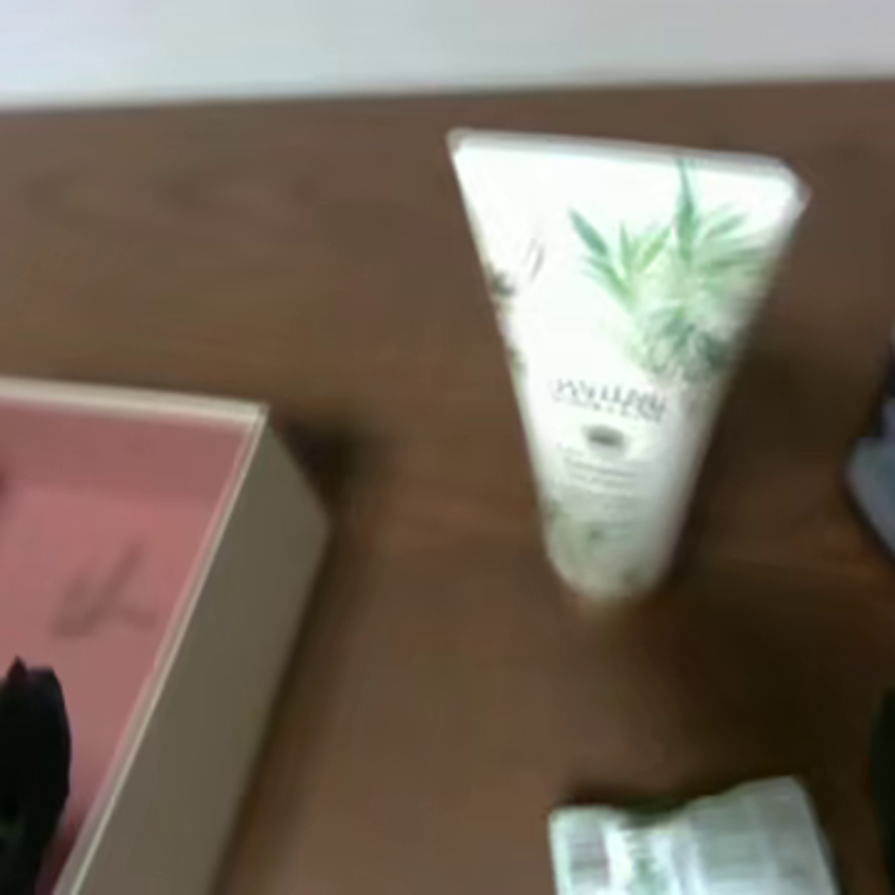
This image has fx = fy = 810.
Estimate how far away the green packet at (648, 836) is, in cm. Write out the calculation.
Real size ≈ 8.5 cm
Opposite edges: (550, 836), (821, 836)
Size in the image = 821 − 550 = 271 px
Depth = focal length × real size ÷ size in the image = 810 × 8.5 ÷ 271 = 25.4 cm
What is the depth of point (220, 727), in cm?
28.7
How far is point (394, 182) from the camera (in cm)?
51.0
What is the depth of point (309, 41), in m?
0.546
